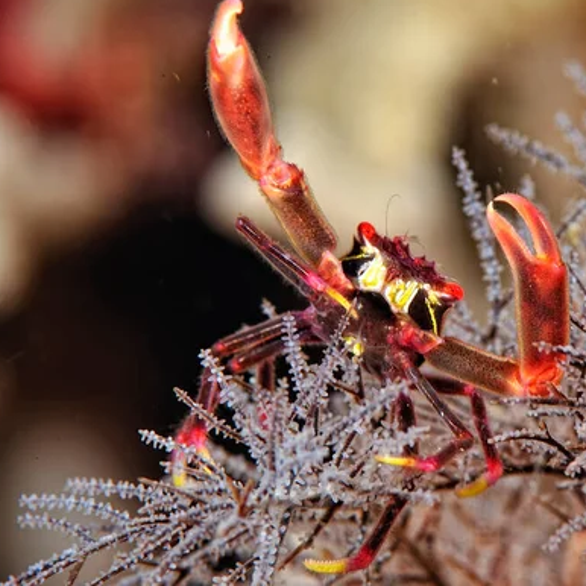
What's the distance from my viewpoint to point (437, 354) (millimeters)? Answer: 75 mm.
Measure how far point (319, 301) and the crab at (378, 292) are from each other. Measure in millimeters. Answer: 4 mm.
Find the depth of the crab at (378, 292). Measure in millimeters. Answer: 78 mm.
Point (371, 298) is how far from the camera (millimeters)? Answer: 77 mm.
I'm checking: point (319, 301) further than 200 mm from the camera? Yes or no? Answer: No.
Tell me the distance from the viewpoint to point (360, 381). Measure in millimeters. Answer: 76 mm.
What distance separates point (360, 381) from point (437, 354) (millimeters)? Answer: 5 mm.
